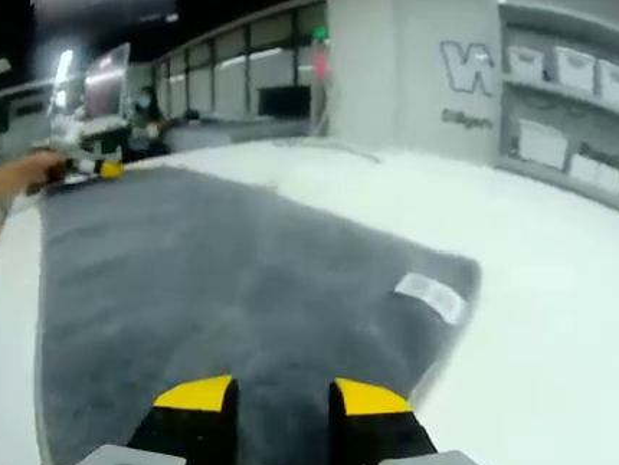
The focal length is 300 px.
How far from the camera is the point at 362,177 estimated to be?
0.588m

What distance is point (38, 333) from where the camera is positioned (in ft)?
0.481

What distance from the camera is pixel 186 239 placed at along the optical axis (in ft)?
0.976

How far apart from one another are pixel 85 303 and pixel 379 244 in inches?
10.50

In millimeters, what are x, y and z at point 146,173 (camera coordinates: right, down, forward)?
(-361, -136, 603)

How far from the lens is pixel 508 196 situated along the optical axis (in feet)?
1.799

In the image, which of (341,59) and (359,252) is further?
(341,59)

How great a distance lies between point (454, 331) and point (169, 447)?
18.4 cm

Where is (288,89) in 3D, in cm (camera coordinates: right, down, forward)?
(-21.3, -170.3, 336.2)

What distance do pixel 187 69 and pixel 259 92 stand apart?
2539 mm

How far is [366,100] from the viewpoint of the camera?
8.898 feet

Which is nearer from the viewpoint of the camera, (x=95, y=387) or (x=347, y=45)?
(x=95, y=387)

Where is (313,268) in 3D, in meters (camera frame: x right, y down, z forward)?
(0.003, 0.029, 0.249)

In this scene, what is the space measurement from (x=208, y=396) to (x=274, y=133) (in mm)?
2826

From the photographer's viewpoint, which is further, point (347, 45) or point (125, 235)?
point (347, 45)

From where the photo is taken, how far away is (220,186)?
1.589 feet

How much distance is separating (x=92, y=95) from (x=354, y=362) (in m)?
1.128

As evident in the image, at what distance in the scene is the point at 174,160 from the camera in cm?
80.2

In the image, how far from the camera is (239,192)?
456mm

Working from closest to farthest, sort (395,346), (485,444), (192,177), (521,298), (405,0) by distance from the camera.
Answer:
(485,444) < (395,346) < (521,298) < (192,177) < (405,0)

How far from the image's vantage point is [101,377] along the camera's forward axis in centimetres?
12.7

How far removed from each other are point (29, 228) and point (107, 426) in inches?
16.66

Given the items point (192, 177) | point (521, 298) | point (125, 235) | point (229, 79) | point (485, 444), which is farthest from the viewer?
point (229, 79)
